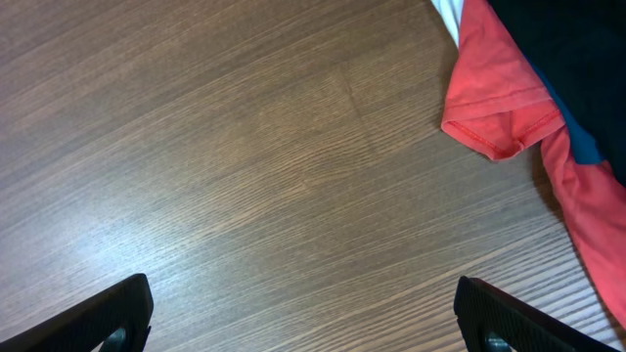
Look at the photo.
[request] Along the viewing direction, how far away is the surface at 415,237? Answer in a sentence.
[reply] From where the picture was taken, the surface at 415,237 is about 29.9 cm away.
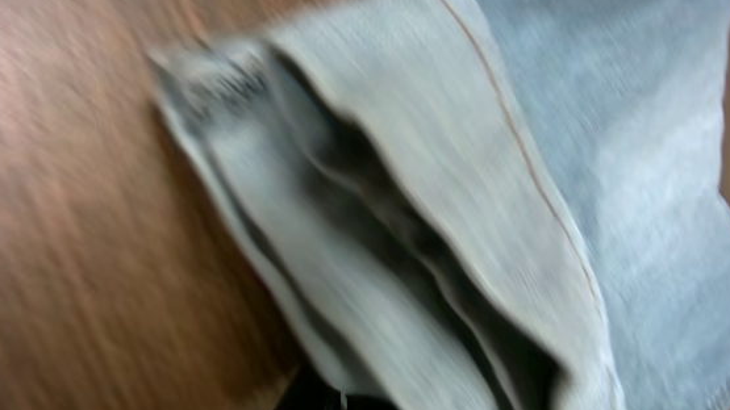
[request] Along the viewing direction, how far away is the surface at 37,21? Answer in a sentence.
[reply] From where the picture was taken, the surface at 37,21 is about 7.6 cm away.
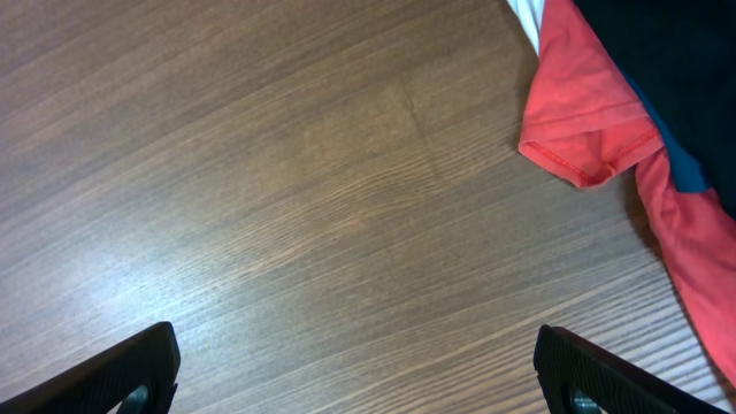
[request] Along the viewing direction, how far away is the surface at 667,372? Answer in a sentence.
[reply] From where the picture was taken, the surface at 667,372 is about 27.9 cm away.
